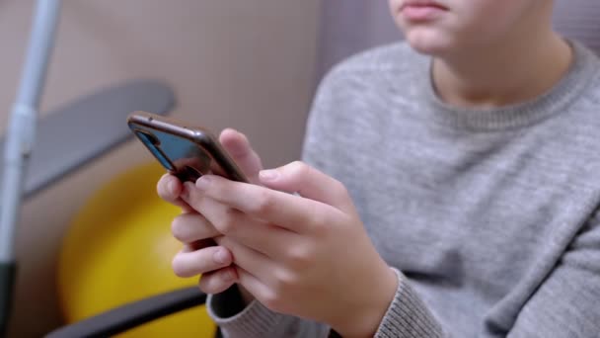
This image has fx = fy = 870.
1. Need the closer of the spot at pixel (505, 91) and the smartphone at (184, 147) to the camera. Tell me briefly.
The smartphone at (184, 147) is closer to the camera.
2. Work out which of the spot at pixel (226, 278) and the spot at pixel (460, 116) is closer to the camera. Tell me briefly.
The spot at pixel (226, 278) is in front.
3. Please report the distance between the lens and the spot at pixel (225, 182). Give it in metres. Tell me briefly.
About 0.552 meters from the camera.
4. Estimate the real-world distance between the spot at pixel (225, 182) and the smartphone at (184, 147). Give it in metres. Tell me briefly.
Just about 0.034 meters.
